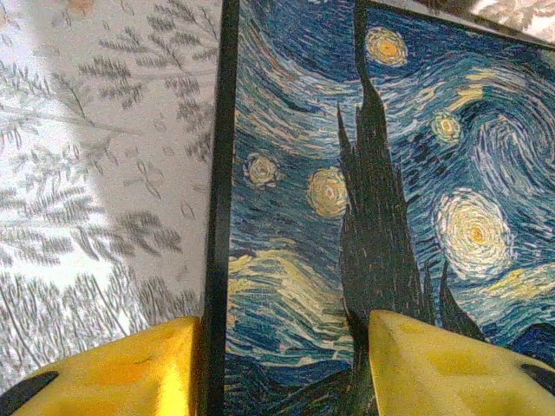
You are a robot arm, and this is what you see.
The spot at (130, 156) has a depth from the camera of 174 millimetres.
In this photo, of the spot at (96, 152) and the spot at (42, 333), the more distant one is the spot at (96, 152).
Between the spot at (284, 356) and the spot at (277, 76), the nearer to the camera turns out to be the spot at (284, 356).
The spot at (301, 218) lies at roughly 111 millimetres from the camera.
